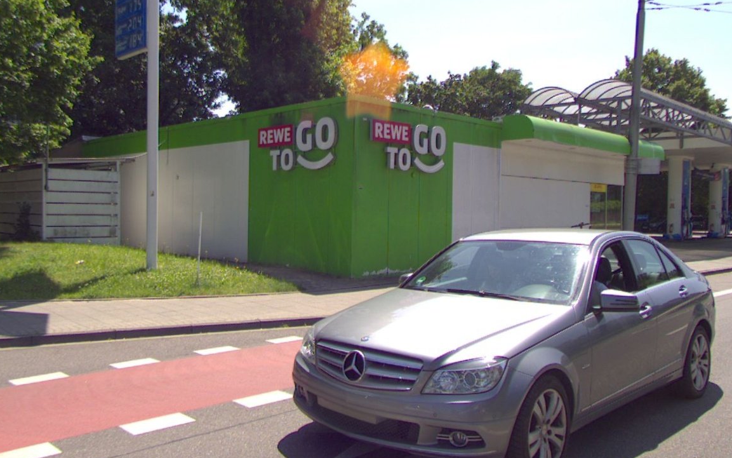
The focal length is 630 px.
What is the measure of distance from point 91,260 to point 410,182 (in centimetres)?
724

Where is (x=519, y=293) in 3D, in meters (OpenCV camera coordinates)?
(1.09, 0.45, 4.78)

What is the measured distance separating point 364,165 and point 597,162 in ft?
39.0

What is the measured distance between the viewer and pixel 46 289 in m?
10.1

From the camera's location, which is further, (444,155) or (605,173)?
(605,173)

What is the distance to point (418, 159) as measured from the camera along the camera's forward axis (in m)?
14.8

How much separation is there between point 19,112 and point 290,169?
20.2ft

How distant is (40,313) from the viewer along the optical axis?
841cm

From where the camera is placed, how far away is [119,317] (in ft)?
27.7

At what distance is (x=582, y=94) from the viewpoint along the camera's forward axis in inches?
986

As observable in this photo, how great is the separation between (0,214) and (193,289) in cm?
1074

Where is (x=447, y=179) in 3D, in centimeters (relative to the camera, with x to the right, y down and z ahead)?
(195, -116, 1579)

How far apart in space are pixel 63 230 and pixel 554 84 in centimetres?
1901

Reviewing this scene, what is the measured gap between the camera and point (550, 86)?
1037 inches

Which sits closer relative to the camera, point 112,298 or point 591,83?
point 112,298

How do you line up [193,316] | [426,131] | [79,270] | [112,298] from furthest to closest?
[426,131] → [79,270] → [112,298] → [193,316]

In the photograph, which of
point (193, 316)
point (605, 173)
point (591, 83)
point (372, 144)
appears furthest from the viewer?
point (591, 83)

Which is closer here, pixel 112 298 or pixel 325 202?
pixel 112 298

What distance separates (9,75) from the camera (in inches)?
578

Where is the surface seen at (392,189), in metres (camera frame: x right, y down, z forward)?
(0.56, -0.84, 14.28)

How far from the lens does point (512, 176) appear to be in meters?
18.5

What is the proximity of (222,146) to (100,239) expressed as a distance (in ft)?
13.8

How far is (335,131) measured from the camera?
1346 centimetres
